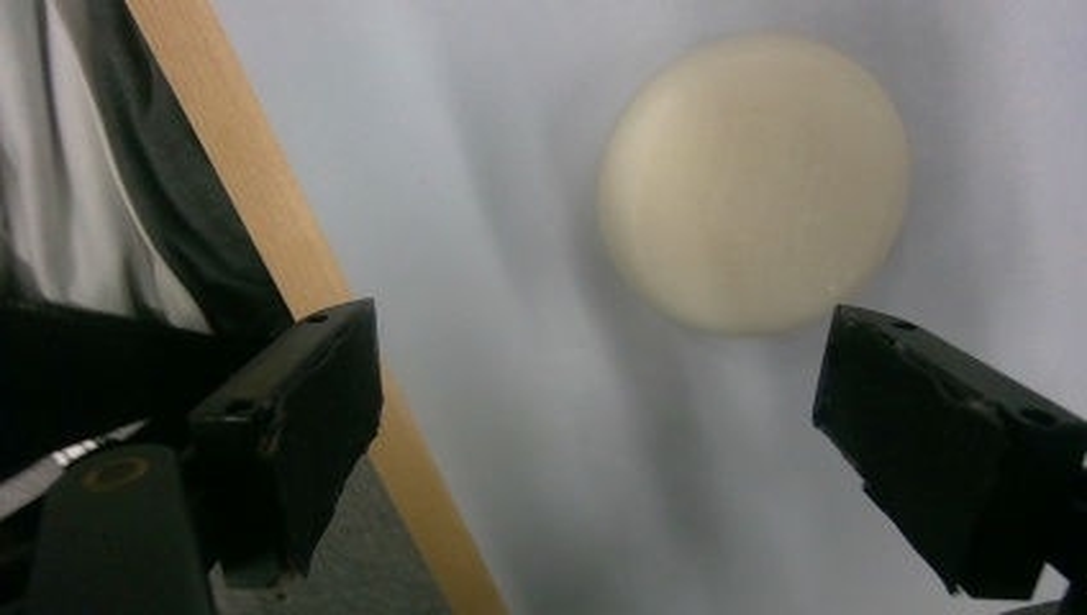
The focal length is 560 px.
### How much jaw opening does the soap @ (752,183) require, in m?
Around 0.062 m across.

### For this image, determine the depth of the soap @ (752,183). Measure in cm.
Somewhere near 11.4 cm.

